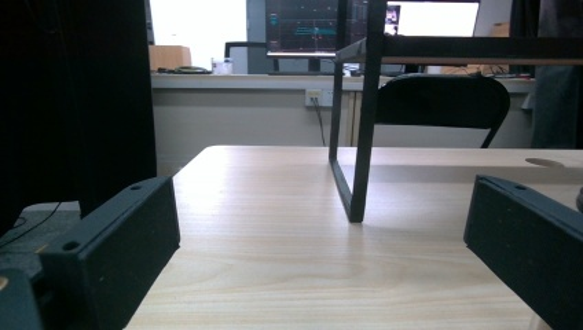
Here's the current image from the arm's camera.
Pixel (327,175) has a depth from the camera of 0.44 m.
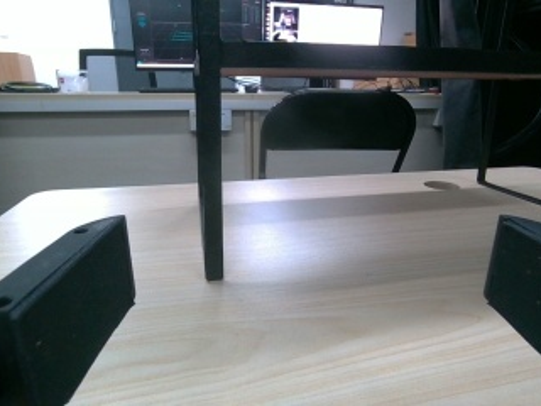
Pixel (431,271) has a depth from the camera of 0.31 m.
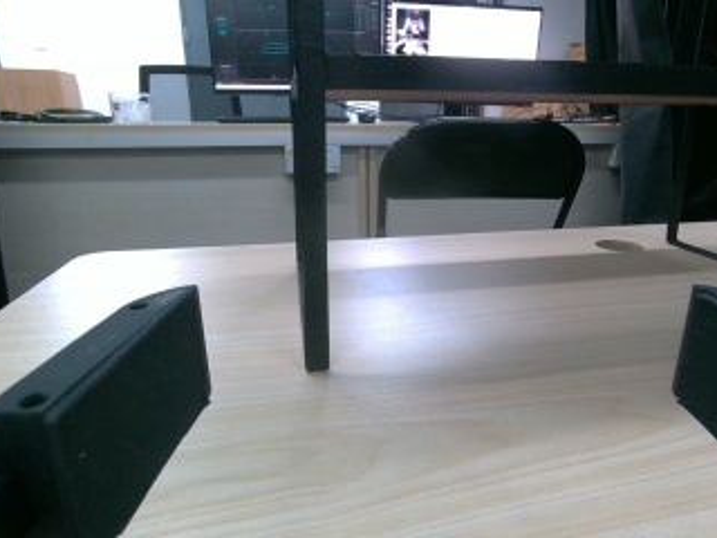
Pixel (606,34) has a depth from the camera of 1.83 m.
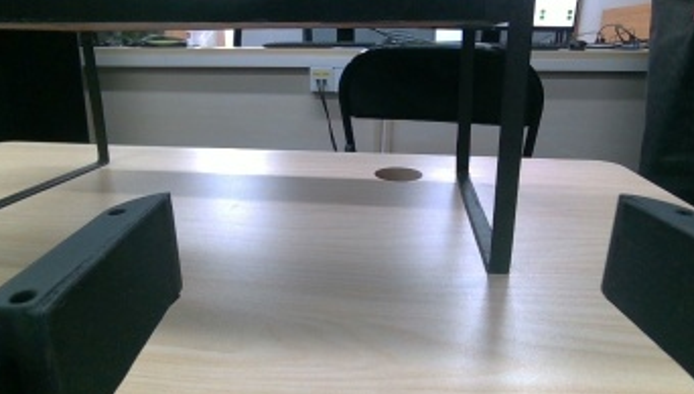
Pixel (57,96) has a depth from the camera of 1.40 m.
